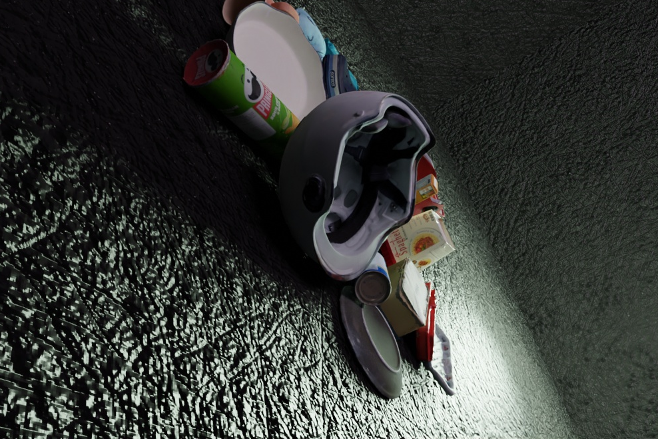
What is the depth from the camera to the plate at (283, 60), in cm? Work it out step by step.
Opposite edges: (240, 12), (325, 100)
Actual size across the view ~ 19.3 cm
Apparent size = sqrt((325 - 240)**2 + (100 - 12)**2) = 122 px
Focal length ~ 610 px
Distance from the camera = focal length * actual size / apparent size = 610 * 19.3 / 122 = 96.5 cm
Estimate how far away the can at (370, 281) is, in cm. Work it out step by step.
Opposite edges: (376, 252), (376, 305)
Actual size across the view ~ 8.1 cm
Apparent size = 305 - 252 = 53 px
Distance from the camera = focal length * actual size / apparent size = 610 * 8.1 / 53 = 93.2 cm
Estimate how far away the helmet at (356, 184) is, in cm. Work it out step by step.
Opposite edges: (412, 104), (294, 239)
Actual size across the view ~ 24.8 cm
Apparent size = sqrt((412 - 294)**2 + (239 - 104)**2) = 179 px
Distance from the camera = focal length * actual size / apparent size = 610 * 24.8 / 179 = 84.5 cm
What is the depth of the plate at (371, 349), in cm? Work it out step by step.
Opposite edges: (345, 286), (399, 395)
Actual size across the view ~ 18.0 cm
Apparent size = sqrt((399 - 345)**2 + (395 - 286)**2) = 122 px
Distance from the camera = focal length * actual size / apparent size = 610 * 18.0 / 122 = 90.0 cm
